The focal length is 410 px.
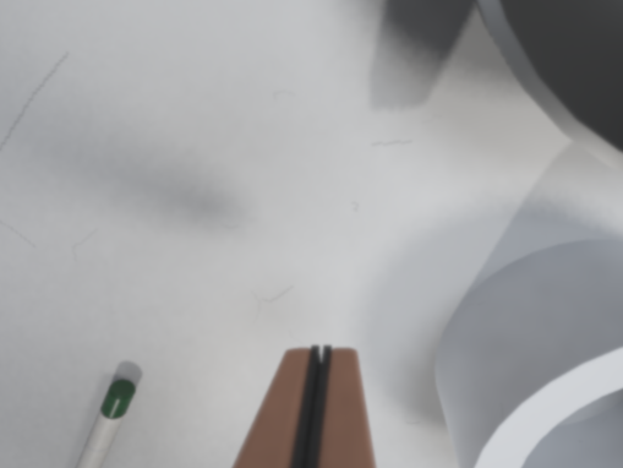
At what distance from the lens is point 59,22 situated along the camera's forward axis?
4.46 inches

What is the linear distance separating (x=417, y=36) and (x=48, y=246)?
0.424 feet

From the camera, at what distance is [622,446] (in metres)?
0.144

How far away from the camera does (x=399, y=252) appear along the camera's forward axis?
133 millimetres

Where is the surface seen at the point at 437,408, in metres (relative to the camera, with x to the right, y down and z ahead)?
(0.053, 0.071, 0.162)

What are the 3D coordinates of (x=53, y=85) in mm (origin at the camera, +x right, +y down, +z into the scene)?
(-68, -40, 120)

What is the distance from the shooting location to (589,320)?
9.6cm

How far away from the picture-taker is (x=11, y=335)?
0.158 meters

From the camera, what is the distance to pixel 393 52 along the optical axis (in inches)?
4.25

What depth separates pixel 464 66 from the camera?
4.24 inches

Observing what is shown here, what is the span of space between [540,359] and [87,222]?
0.137 meters

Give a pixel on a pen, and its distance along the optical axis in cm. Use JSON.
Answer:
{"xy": [94, 451], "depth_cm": 16.9}

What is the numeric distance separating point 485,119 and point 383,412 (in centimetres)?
11.9

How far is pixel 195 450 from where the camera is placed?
0.179 m
